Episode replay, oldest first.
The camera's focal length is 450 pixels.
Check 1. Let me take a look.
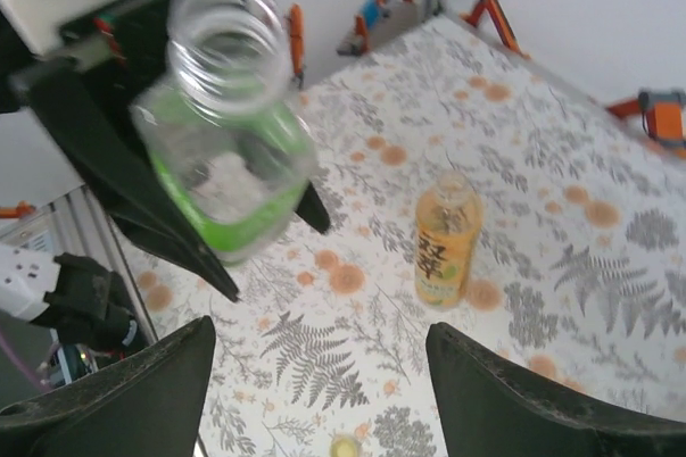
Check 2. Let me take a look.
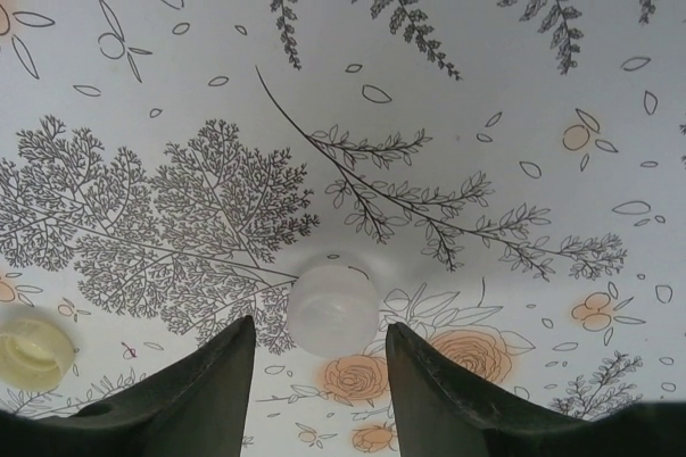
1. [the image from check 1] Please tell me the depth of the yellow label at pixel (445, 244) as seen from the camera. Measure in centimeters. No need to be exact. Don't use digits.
forty-two centimetres
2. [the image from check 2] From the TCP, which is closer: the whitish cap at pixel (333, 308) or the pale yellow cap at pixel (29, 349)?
the whitish cap
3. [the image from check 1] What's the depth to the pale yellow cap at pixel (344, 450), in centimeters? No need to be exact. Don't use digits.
forty-nine centimetres
